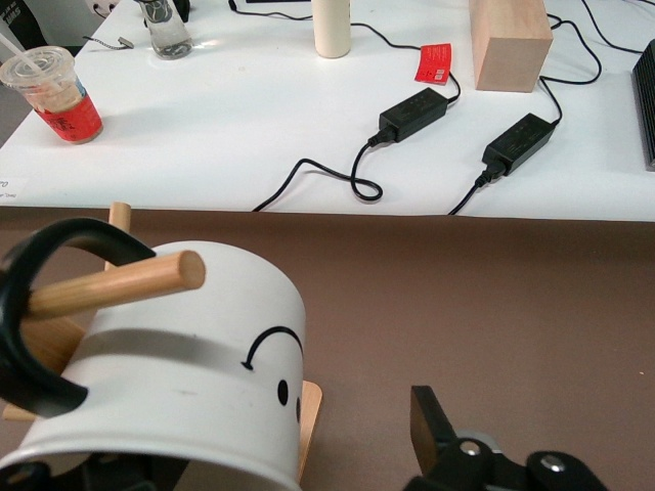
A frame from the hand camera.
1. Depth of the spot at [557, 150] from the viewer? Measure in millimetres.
The camera is 592 millimetres from the spot at [557, 150].
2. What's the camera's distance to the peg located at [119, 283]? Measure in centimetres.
Its depth is about 9.8 centimetres.
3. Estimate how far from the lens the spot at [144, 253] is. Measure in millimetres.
About 151 millimetres.
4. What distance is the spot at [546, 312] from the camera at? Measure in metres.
Estimated at 0.438 metres.
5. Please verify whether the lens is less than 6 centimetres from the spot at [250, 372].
No
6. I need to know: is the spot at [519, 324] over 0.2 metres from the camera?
Yes
